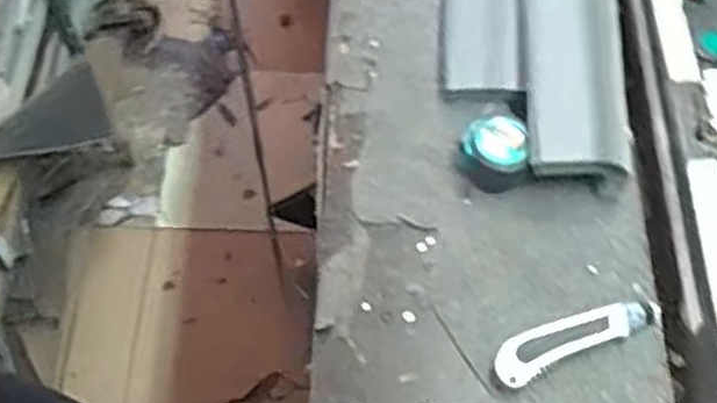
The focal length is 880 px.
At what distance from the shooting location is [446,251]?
0.754 m

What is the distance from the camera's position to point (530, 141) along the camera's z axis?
0.757 m

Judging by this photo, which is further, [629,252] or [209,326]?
[209,326]

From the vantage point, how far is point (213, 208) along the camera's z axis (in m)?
1.815

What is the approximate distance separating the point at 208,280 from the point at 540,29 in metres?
1.079

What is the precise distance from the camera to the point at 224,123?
189.5cm

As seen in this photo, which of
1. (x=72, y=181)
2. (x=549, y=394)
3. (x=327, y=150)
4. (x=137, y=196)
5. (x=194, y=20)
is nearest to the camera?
(x=549, y=394)

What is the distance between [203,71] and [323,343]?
1.322 meters

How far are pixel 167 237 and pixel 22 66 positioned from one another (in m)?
0.589

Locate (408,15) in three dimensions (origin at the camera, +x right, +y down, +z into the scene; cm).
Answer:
(4.9, -18.3, 87.3)

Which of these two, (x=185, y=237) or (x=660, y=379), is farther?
(x=185, y=237)

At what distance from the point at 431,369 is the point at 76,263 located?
1.069m

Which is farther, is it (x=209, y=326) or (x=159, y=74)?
(x=159, y=74)

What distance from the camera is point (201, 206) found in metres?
1.812

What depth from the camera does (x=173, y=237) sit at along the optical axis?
5.850 ft

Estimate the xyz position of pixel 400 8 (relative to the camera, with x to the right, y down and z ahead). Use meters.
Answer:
(0.042, -0.191, 0.879)

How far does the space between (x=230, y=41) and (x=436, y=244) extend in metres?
1.347

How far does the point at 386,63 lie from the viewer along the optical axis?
0.846 m

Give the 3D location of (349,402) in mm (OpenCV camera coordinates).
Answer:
(-7, 158, 691)

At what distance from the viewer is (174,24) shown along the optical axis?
6.845 feet

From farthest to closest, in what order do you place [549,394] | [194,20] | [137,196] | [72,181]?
[194,20] → [137,196] → [72,181] → [549,394]

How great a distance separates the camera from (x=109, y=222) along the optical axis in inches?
70.13
